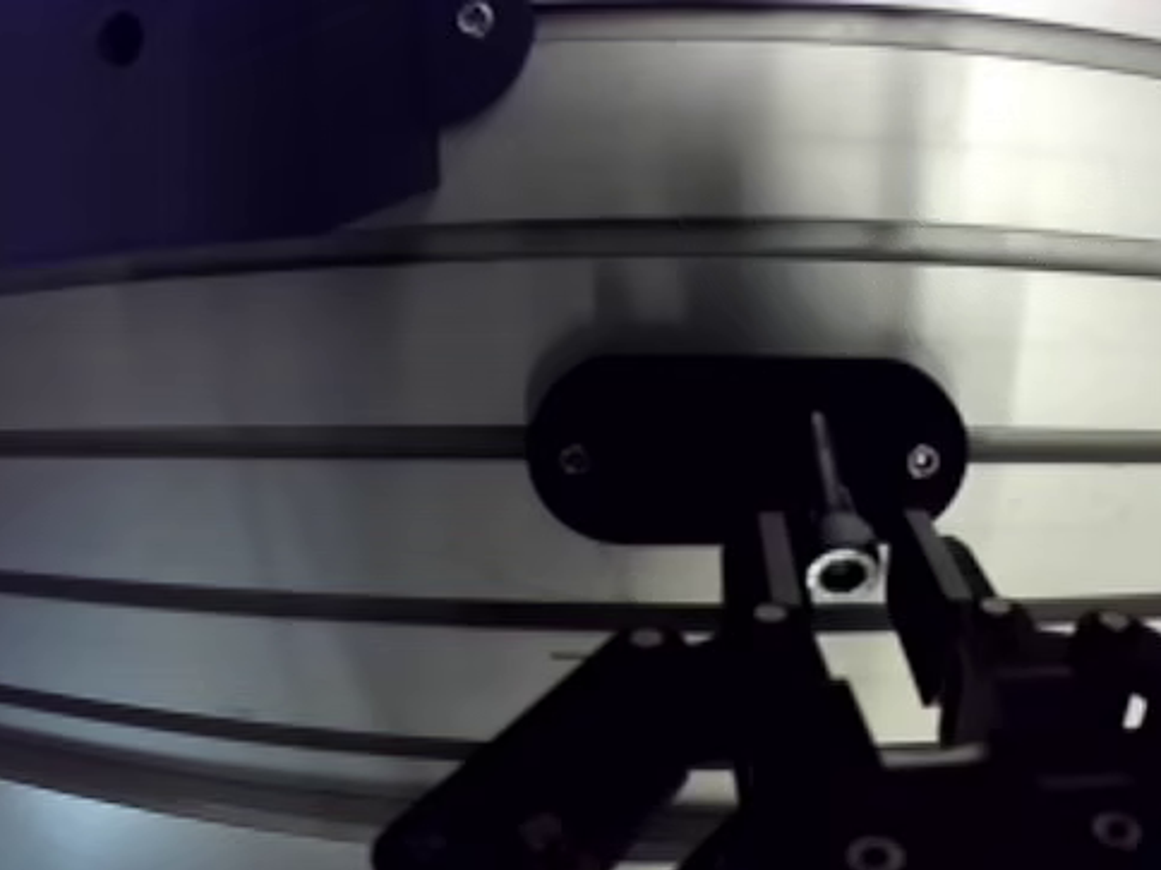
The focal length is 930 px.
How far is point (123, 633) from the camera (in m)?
0.25
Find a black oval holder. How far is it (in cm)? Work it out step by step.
Position in the image: (651, 449)
Opposite edges: (524, 450), (967, 450)
Apparent size = 967 - 524 = 443 px
Real size ≈ 10.5 cm
Distance = focal length · real size / apparent size = 930 · 10.5 / 443 = 22.0 cm
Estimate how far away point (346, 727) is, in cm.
26.1
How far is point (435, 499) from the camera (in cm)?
23.0
